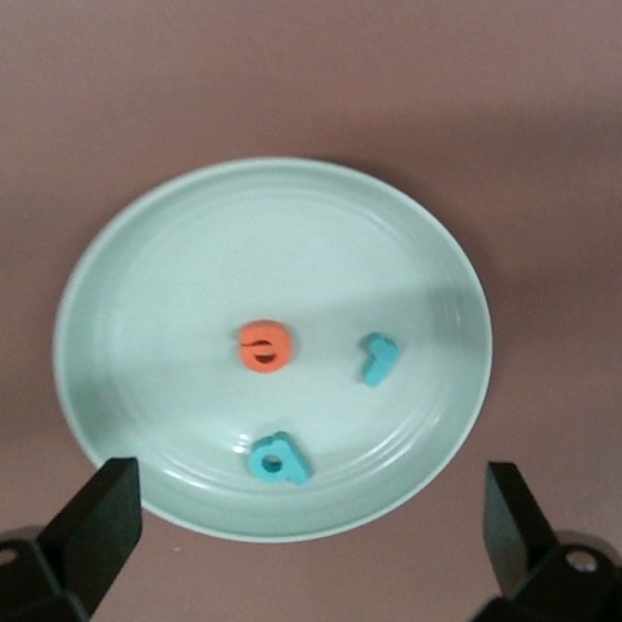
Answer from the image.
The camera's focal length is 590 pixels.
Sideways adjustment for the pale green plate at (311,244), in metres? -> About 0.009m to the left, I think.
Suppose you drive the end effector forward by 0.08m. Would you still come up short of the pale green plate at (311,244)? -> Yes
